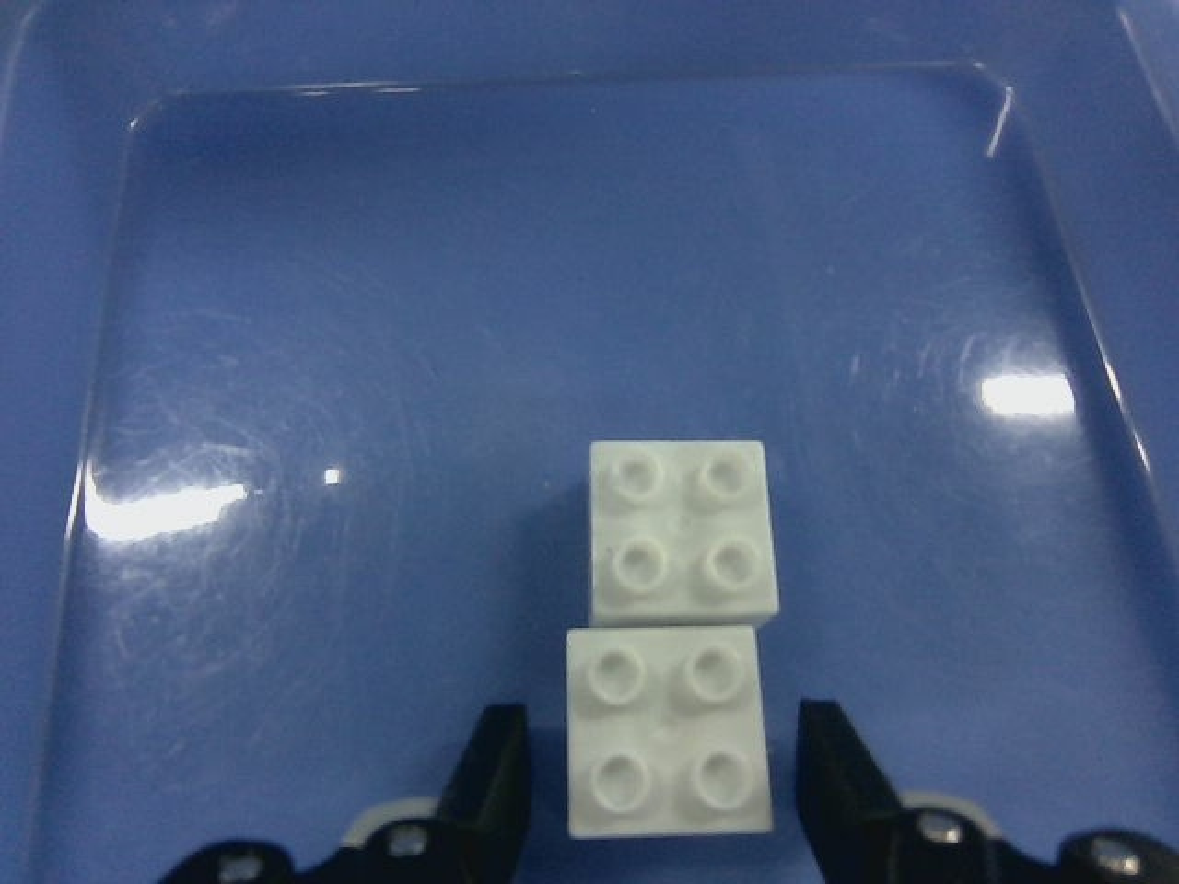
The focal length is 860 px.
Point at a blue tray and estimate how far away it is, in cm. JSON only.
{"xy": [345, 262], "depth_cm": 19.2}
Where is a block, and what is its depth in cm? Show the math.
Location: (665, 700)
Edge pixels: (665, 628), (670, 834)
Span in pixels = √((670 - 665)² + (834 - 628)²) = 206 px
Physical span ≈ 3.1 cm
Distance from the camera = focal length × physical span / span in pixels = 860 × 3.1 / 206 = 12.9 cm
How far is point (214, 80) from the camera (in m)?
0.206
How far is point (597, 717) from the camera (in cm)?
13.8
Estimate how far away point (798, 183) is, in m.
0.204
